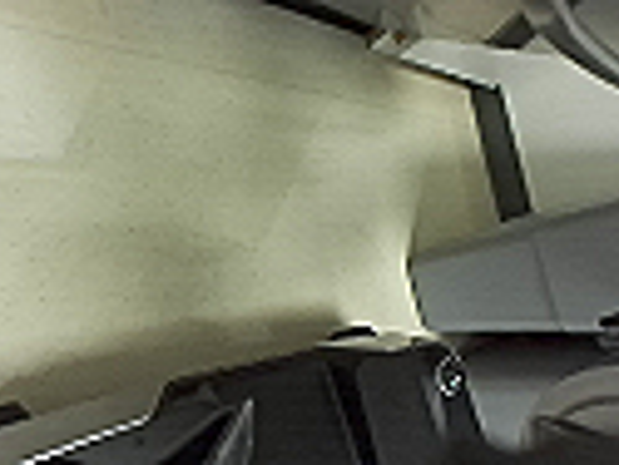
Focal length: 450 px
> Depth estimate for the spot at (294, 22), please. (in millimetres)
Close to 1107 millimetres.
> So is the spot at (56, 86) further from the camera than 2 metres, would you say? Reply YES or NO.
NO
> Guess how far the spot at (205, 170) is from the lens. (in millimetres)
Around 867 millimetres.
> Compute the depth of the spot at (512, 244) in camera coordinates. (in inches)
That's 36 inches.
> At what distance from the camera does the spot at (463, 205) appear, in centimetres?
138 centimetres.
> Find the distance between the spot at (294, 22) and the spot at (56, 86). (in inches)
Looks like 23 inches.
